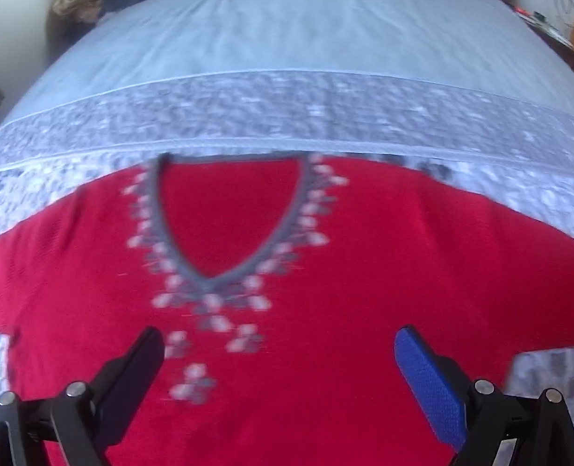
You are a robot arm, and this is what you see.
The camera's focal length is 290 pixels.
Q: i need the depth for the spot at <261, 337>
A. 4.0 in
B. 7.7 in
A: B.
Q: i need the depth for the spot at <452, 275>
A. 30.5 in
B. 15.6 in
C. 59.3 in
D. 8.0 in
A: D.
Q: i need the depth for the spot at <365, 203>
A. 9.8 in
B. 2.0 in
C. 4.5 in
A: A.
